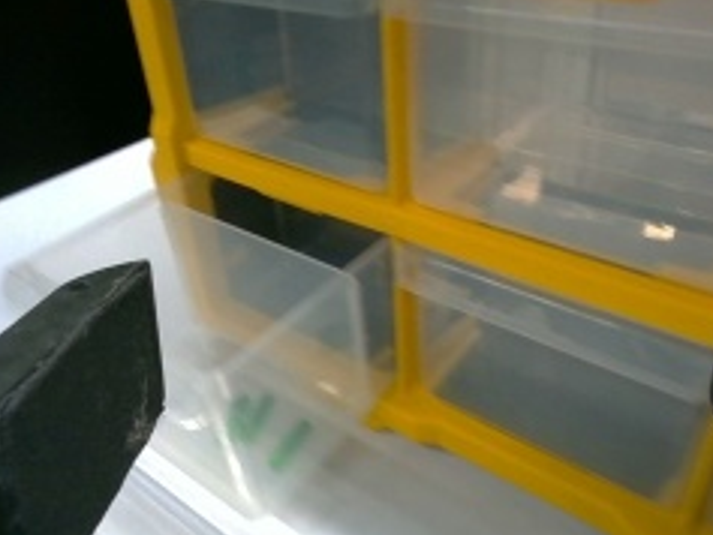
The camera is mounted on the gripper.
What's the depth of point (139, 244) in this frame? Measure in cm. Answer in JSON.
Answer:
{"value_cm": 29.8}
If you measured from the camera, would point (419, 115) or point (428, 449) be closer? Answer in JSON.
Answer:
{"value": "point (419, 115)"}
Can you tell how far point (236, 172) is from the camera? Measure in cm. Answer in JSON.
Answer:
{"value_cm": 29.2}
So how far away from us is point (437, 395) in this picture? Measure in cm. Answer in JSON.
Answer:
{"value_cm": 29.1}
